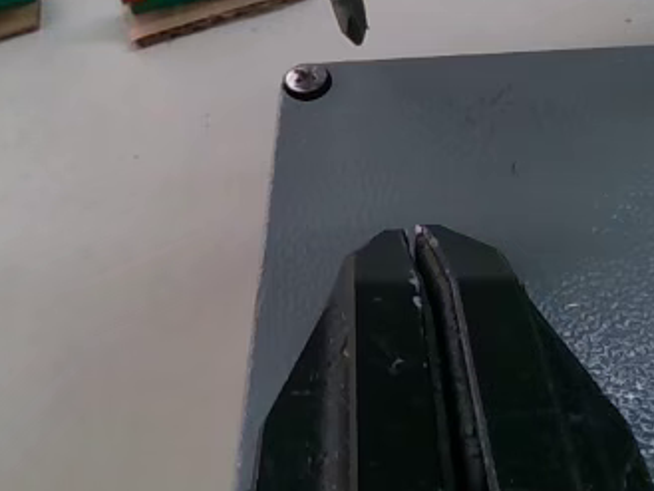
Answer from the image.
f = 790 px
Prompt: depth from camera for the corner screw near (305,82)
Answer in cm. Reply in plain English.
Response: That's 12.6 cm.

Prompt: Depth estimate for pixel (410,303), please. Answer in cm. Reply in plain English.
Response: Depth: 7.8 cm.

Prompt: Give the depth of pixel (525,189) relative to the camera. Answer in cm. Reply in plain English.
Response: Pixel (525,189) sits about 11.0 cm away.

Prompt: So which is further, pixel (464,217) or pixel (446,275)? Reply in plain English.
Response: I'd go with pixel (464,217).

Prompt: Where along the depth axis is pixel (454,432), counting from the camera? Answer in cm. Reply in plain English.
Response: Its depth is about 6.6 cm.

